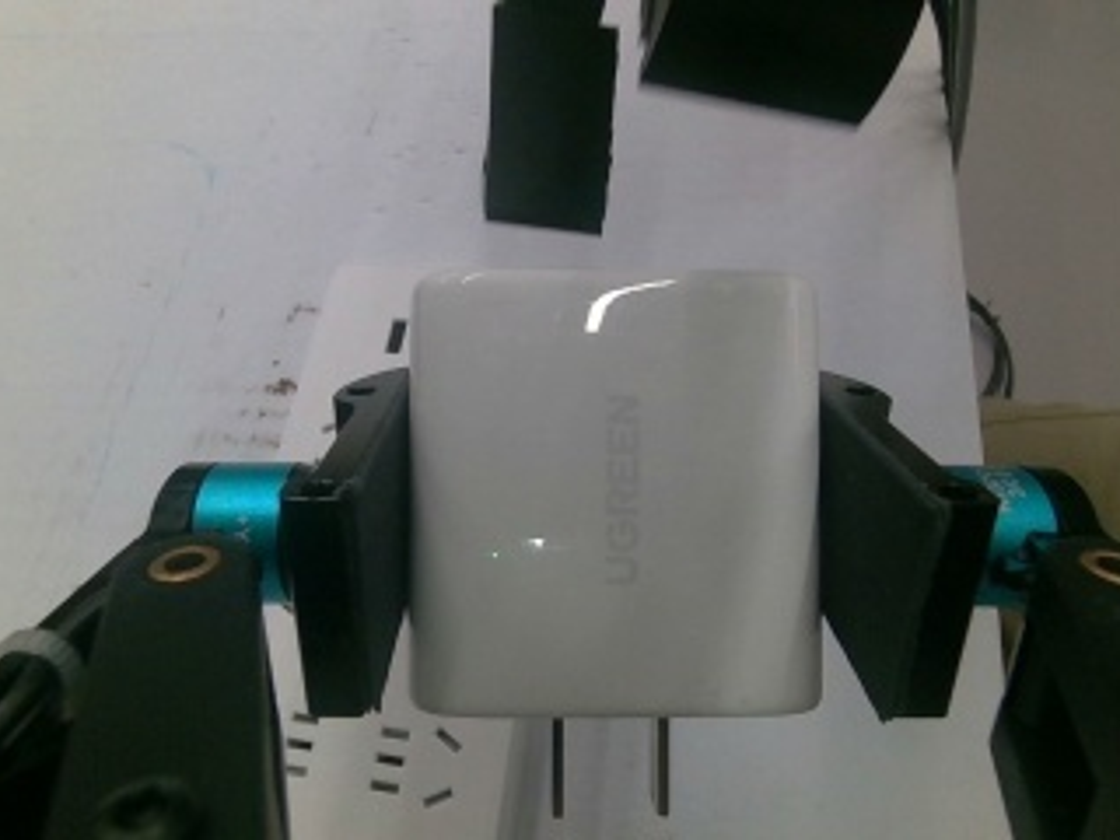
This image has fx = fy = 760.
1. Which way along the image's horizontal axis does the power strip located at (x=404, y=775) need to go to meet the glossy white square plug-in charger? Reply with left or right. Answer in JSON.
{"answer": "right"}
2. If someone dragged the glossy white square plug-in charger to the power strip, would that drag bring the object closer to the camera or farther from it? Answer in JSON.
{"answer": "farther"}
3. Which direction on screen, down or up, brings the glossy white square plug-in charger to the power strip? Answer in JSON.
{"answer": "down"}
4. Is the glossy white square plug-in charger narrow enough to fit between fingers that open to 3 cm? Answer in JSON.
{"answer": false}
